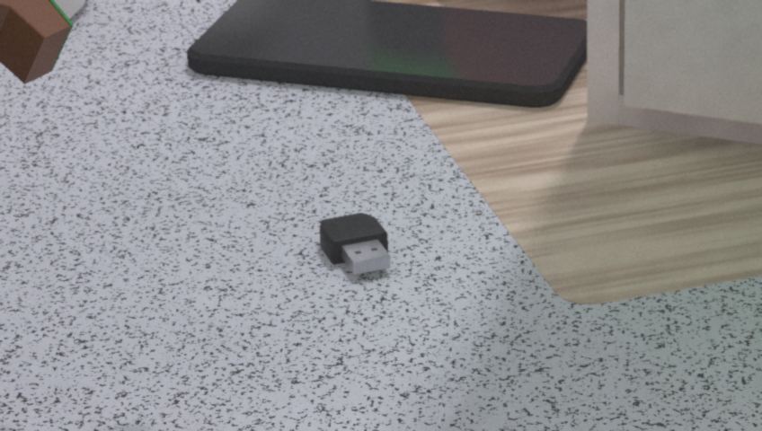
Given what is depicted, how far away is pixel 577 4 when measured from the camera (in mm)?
946

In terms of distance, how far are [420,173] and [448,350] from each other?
12.0cm

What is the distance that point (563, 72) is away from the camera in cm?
86.6

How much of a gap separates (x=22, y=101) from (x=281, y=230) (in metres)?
0.148

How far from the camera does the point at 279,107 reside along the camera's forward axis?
868mm

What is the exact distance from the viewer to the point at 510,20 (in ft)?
2.990

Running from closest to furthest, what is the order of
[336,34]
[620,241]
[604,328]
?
[604,328] < [620,241] < [336,34]

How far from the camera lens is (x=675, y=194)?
0.793 meters

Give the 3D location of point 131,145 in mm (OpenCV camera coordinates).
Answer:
(-86, -24, 843)

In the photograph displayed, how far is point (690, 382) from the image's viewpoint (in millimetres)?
686

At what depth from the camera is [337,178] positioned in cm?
81.4

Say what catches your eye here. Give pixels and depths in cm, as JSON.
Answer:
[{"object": "plug", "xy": [355, 242], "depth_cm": 75.6}]

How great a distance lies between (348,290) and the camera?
742 mm

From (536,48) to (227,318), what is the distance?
208 mm

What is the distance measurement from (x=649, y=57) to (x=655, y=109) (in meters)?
0.019

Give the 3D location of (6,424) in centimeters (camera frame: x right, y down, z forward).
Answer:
(-10.4, 5.8, 67.9)

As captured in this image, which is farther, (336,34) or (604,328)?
(336,34)

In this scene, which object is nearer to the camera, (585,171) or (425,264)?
(425,264)
